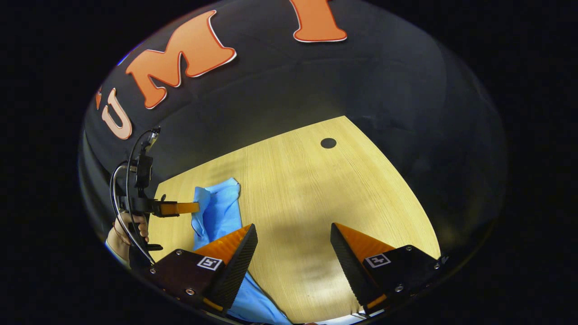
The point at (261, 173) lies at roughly 18in from the camera.
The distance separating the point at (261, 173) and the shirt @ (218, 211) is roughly 8in.
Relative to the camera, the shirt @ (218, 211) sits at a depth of 15in.
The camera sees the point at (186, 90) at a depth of 11in.
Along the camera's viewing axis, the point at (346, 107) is 19in out.
